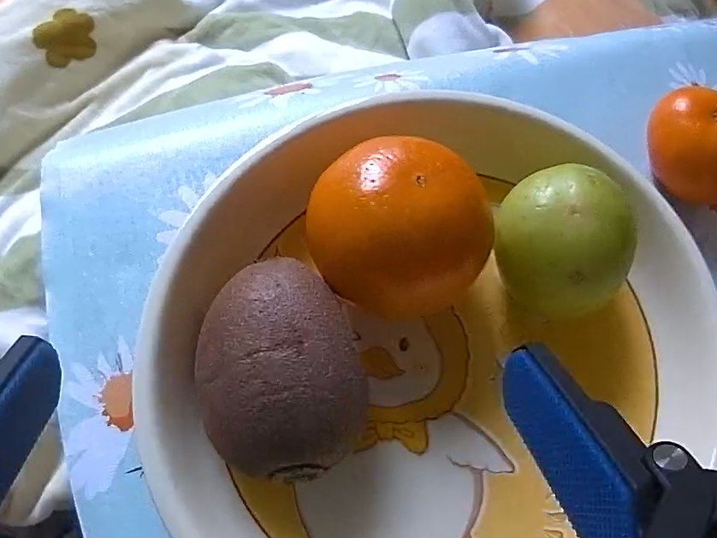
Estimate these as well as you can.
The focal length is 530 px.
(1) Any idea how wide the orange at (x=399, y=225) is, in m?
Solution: around 0.058 m
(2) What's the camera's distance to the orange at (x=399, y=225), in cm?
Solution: around 14.1 cm
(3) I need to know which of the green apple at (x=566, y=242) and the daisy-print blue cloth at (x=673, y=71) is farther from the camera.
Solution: the daisy-print blue cloth
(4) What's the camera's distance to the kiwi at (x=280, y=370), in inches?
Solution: around 5.1 in
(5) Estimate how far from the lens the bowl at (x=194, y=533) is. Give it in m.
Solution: around 0.114 m
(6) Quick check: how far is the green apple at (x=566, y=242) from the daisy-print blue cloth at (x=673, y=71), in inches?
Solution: around 8.2 in
